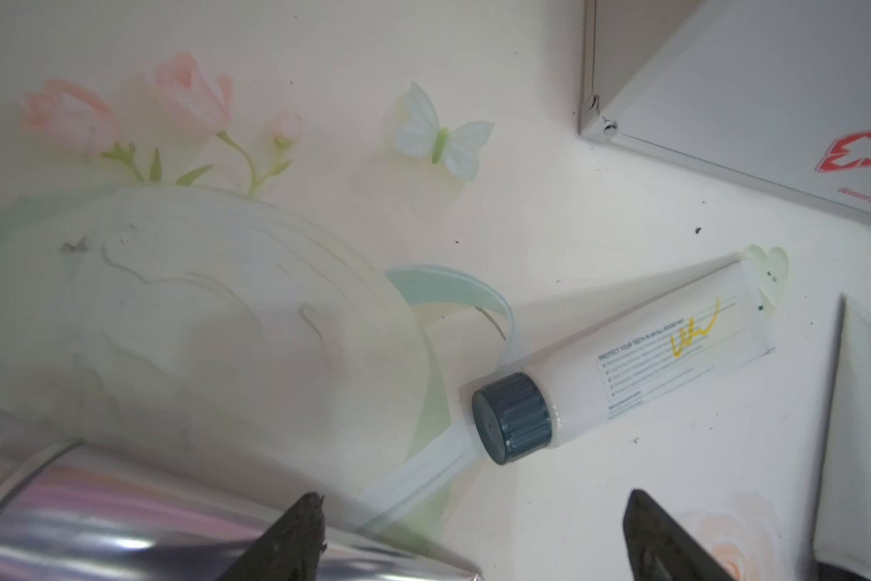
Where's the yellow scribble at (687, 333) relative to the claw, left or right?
Right
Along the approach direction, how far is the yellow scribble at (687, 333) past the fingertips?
Roughly 81 millimeters
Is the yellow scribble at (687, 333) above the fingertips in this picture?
Yes
